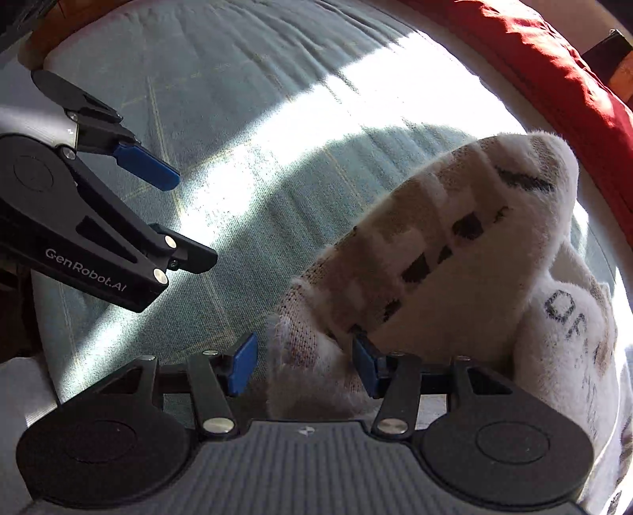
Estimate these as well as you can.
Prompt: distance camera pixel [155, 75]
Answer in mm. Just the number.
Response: 313

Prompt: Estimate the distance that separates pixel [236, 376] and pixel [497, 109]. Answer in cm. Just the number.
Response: 52.4

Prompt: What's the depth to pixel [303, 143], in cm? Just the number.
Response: 28.4

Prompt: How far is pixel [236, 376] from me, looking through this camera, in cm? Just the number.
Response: 9.6

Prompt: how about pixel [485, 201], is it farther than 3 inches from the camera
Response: Yes

